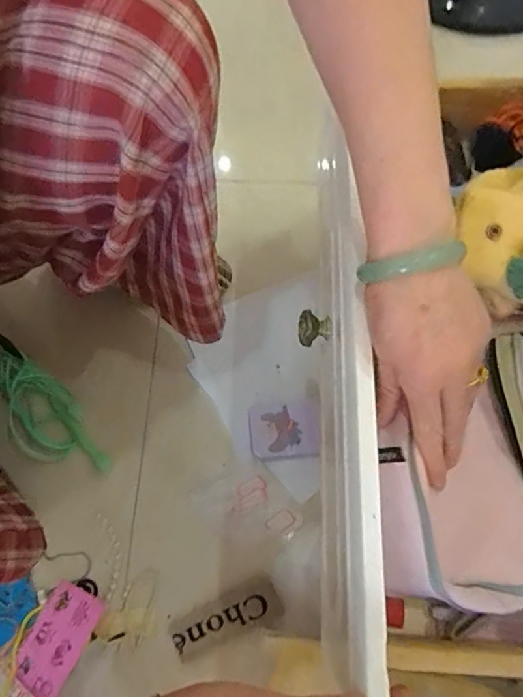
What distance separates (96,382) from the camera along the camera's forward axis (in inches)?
24.49

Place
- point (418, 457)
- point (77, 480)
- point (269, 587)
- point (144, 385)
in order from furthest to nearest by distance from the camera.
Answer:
1. point (144, 385)
2. point (77, 480)
3. point (269, 587)
4. point (418, 457)

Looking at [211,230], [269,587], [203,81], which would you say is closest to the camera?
[203,81]

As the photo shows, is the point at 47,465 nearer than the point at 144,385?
Yes

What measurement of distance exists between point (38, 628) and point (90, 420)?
231 mm

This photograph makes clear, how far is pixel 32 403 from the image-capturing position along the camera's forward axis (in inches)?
22.52

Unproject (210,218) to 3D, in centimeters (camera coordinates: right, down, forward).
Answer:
(-3.8, -9.6, 36.7)

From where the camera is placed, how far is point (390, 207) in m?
0.300

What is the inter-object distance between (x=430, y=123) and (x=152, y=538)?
1.574 ft

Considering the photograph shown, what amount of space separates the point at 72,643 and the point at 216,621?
14.9 cm

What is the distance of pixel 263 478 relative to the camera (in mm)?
576

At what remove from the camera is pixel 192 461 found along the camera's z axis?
1.918ft

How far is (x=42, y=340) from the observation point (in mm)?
630

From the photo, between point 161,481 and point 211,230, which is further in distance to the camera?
point 161,481

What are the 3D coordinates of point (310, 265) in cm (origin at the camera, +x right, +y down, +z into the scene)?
(6.6, -11.3, 67.9)

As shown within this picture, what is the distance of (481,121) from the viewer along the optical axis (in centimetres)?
52.1

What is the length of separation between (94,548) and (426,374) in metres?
0.426

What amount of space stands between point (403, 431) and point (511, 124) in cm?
36.9

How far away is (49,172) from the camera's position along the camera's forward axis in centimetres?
29.2

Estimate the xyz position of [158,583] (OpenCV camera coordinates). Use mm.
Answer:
(-113, 259, 526)

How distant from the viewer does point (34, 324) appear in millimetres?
637

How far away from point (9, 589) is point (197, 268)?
0.413 metres

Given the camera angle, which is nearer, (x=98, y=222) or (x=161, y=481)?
(x=98, y=222)
